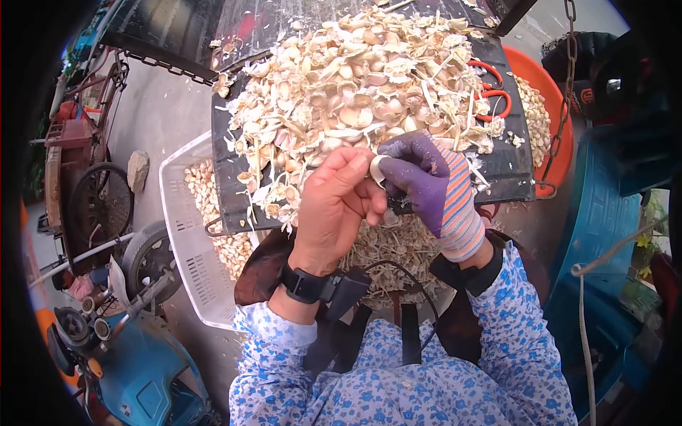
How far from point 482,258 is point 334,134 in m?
0.224

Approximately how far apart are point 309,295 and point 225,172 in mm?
260

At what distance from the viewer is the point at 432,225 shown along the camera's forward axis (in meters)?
0.186

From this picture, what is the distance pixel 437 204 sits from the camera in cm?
17.4

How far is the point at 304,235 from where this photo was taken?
210mm

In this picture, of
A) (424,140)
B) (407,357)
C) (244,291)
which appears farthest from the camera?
(407,357)

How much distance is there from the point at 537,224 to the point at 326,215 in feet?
2.861

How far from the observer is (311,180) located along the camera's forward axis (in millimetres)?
222

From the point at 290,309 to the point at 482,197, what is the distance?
29.6cm

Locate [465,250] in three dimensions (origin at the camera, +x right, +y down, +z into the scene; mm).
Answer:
(106, 32, 185)

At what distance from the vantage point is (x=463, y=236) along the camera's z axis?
18.3cm

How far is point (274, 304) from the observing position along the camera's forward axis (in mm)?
225

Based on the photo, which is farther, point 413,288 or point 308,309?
point 413,288

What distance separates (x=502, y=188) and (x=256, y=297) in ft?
1.289

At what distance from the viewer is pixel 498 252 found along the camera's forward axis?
0.194 m

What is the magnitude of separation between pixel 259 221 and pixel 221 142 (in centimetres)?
15.9

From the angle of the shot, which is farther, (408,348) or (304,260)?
(408,348)

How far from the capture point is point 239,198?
1.068 ft

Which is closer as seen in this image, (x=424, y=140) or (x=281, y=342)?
(x=424, y=140)

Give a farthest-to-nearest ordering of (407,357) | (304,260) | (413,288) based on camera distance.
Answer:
1. (413,288)
2. (407,357)
3. (304,260)

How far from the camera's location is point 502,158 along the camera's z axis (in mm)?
260

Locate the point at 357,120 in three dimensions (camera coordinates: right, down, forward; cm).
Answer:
(0.4, -11.9, 25.1)

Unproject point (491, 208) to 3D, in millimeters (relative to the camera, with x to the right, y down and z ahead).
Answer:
(444, -29, 605)
